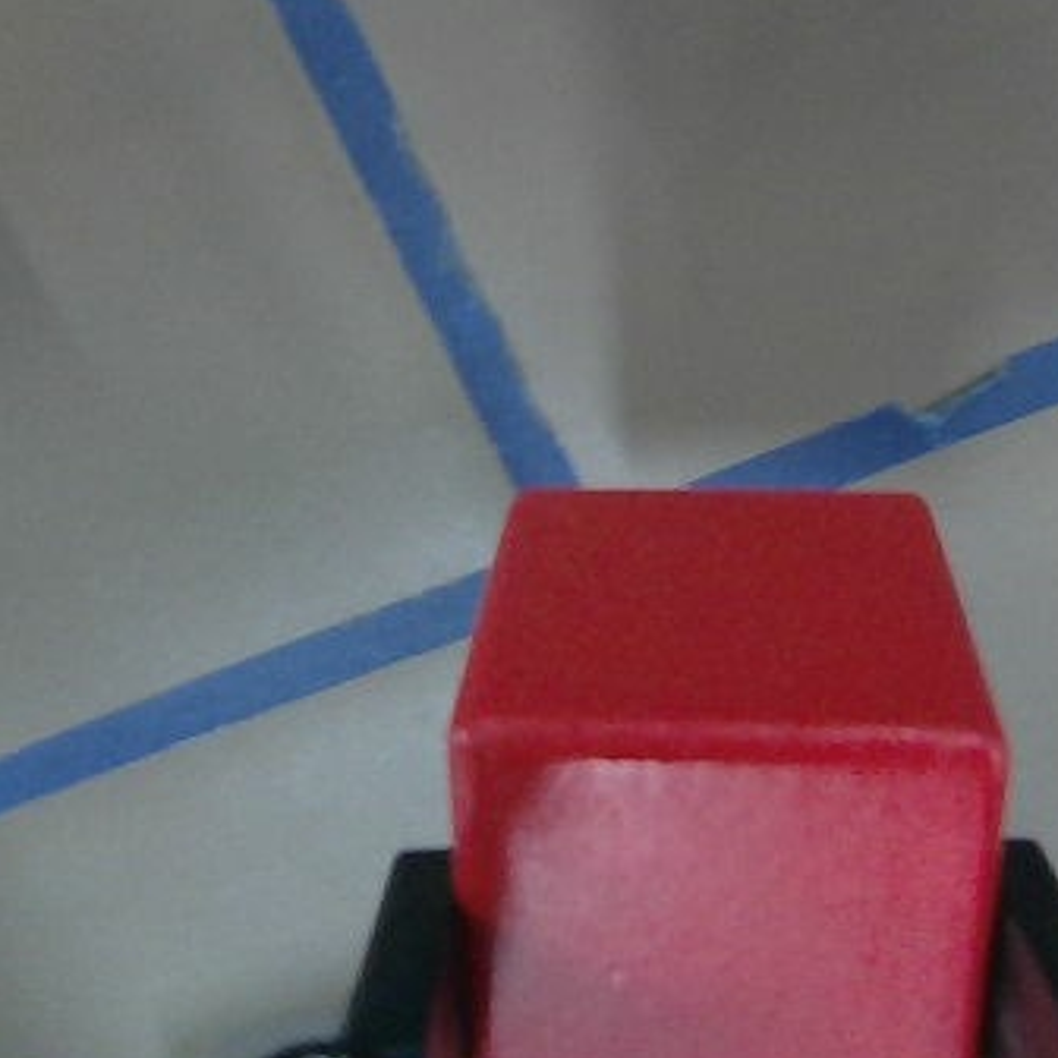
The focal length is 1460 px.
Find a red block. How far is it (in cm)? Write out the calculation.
Pixel: (728, 744)
Edge pixels: (454, 813), (998, 818)
Apparent size = √((998 - 454)² + (818 - 813)²) = 544 px
Real size ≈ 4.8 cm
Distance from the camera = focal length · real size / apparent size = 1460 · 4.8 / 544 = 12.9 cm
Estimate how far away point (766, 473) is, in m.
0.22
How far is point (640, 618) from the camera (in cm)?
14.4
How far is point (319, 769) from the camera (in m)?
0.25
